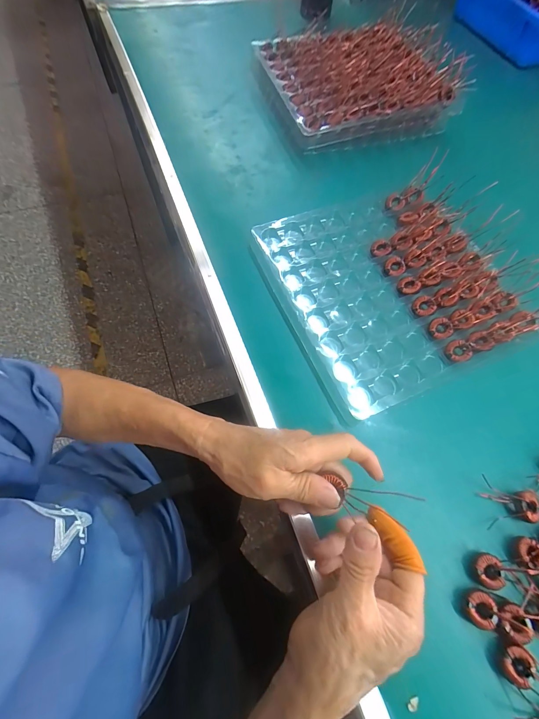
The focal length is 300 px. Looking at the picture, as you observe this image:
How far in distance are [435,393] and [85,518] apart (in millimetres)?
365

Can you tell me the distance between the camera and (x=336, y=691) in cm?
18.6

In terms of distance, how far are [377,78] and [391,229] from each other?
291 millimetres

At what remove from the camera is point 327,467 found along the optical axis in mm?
253

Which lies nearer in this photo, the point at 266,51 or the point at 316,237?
the point at 316,237

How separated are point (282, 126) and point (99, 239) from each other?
106.3 cm

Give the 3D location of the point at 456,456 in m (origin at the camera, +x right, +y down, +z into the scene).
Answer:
(0.197, 0.103, 0.318)

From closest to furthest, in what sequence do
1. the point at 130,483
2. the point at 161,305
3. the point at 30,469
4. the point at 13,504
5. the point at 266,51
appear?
the point at 13,504, the point at 30,469, the point at 130,483, the point at 266,51, the point at 161,305

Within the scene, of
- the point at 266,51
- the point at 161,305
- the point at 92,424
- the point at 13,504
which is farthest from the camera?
the point at 161,305

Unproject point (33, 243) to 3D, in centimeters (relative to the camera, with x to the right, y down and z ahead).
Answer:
(-95.8, -47.1, 122.1)

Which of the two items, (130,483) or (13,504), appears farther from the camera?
(130,483)

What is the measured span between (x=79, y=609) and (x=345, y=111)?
0.685 m

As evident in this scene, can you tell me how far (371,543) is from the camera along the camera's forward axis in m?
0.202

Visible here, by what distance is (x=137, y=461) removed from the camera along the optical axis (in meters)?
0.418

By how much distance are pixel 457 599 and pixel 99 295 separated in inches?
51.91

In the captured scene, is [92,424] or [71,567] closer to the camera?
[71,567]

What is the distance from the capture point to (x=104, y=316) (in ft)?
3.774

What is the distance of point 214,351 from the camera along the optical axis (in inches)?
43.51

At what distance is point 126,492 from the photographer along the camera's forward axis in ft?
1.271

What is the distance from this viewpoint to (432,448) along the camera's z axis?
0.320 m

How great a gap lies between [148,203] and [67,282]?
531 millimetres

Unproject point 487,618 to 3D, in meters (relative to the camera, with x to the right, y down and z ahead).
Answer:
(0.185, 0.220, 0.256)

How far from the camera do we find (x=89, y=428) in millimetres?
300
